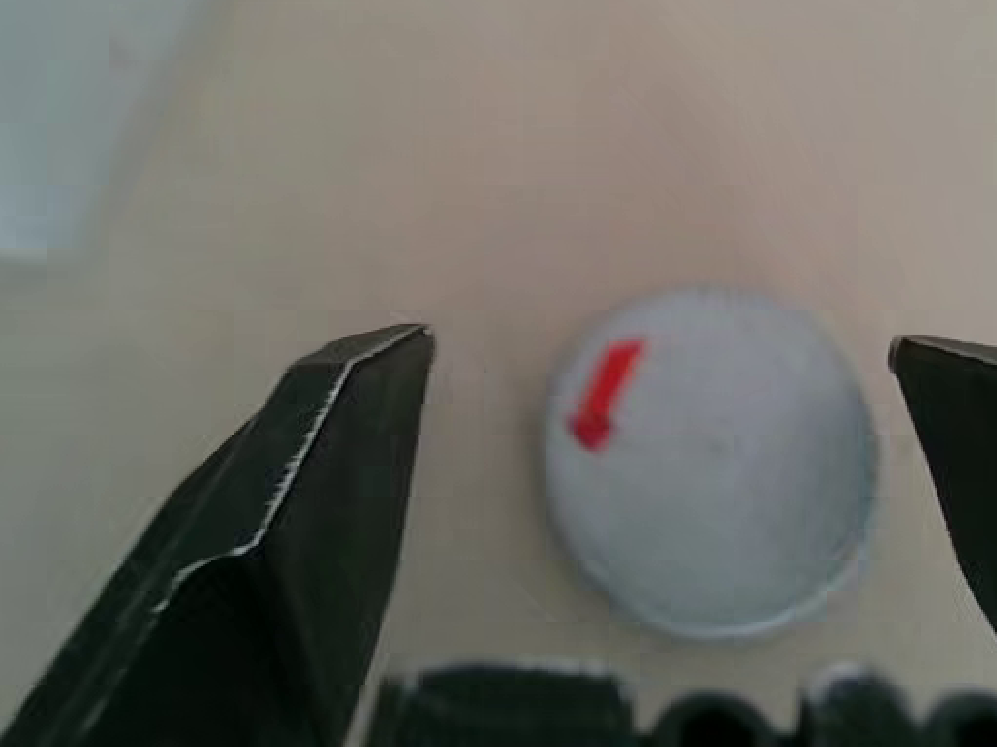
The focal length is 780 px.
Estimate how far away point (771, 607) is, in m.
0.101
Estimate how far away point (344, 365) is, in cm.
7.4
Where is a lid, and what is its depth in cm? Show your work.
Pixel: (717, 459)
Opposite edges: (711, 289), (711, 636)
Size in pixels = 636 - 289 = 347 px
Real size ≈ 5.0 cm
Depth = focal length * real size / size in pixels = 780 * 5.0 / 347 = 11.2 cm
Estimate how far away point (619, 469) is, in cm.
10.8
